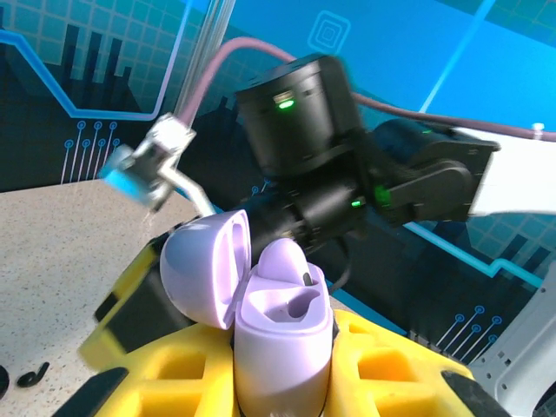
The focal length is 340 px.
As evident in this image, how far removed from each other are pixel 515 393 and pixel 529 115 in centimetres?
47.4

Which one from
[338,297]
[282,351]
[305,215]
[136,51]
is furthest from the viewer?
[338,297]

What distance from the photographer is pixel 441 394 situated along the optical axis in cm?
5.7

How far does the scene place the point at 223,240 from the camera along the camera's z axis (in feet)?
0.244

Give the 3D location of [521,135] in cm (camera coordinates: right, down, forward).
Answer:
(18.0, -5.4, 24.6)

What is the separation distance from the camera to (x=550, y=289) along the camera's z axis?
352mm

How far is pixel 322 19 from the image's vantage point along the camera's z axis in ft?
2.305

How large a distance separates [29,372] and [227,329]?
15.50 inches

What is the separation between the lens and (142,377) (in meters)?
0.061

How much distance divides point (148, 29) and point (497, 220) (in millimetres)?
777

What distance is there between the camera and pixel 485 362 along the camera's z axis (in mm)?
397

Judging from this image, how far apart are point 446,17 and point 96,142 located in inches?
28.51

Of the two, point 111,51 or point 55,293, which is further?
point 111,51

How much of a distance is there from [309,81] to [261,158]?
5.6cm

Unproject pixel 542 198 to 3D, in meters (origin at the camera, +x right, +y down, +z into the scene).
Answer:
(0.199, -0.007, 0.252)

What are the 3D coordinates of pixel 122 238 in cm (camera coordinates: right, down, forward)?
(-28.1, 5.5, 60.6)

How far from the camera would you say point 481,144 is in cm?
21.6

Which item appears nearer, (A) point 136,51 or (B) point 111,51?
(B) point 111,51

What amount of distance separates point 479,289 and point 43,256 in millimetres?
786

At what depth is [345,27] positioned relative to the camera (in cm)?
68.9

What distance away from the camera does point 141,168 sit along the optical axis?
19.5 centimetres

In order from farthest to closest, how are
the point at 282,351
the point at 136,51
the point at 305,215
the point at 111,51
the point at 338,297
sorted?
the point at 338,297 > the point at 136,51 > the point at 111,51 > the point at 305,215 > the point at 282,351

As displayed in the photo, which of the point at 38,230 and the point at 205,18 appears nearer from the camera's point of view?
the point at 38,230
